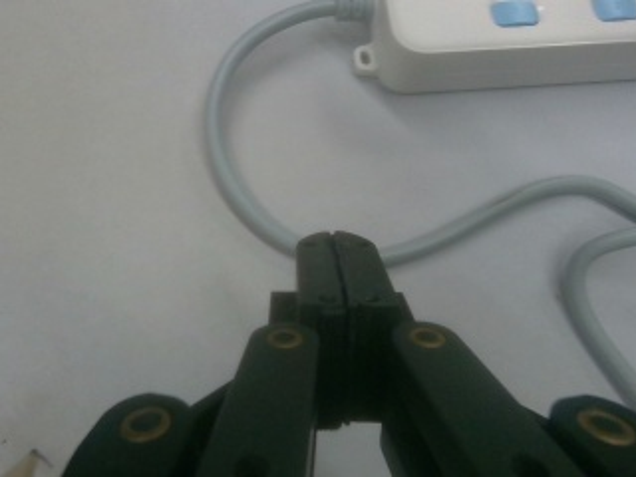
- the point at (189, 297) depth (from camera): 16.2 cm
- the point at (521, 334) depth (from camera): 17.1 cm
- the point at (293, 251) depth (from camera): 16.7 cm
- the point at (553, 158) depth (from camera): 19.2 cm
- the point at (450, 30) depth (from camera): 16.8 cm
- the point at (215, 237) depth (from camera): 16.8 cm
